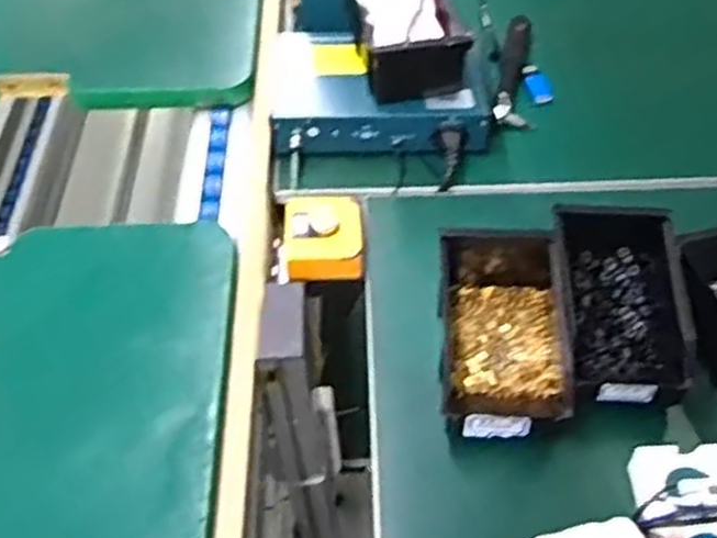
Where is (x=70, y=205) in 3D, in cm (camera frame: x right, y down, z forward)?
(-56.8, -12.5, 167.6)

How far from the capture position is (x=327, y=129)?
0.88 metres

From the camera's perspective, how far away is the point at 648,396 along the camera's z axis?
0.67 meters

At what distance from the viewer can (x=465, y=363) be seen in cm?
72.8

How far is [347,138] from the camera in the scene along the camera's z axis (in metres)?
0.88

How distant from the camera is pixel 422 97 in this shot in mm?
881

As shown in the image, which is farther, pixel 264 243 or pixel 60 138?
pixel 60 138

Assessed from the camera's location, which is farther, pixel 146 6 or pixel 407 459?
pixel 146 6

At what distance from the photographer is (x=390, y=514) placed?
0.67m

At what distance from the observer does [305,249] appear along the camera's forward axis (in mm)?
782

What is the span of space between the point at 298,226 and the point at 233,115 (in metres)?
0.21

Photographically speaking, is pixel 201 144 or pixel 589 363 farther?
pixel 201 144

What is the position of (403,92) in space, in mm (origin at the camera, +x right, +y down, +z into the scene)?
(47, -184, 868)

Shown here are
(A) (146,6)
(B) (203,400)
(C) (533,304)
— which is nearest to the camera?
(B) (203,400)

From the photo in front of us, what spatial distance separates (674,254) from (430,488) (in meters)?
0.28

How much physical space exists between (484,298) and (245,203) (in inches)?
9.80

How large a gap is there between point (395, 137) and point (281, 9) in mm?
269

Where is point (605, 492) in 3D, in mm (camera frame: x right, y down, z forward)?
(202, 183, 672)

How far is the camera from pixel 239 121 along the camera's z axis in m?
0.92

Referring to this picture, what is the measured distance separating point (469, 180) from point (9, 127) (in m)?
0.90

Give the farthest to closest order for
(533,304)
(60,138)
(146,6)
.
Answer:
(60,138) > (146,6) > (533,304)

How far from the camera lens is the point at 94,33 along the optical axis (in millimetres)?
1231

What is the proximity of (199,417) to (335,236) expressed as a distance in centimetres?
21.7
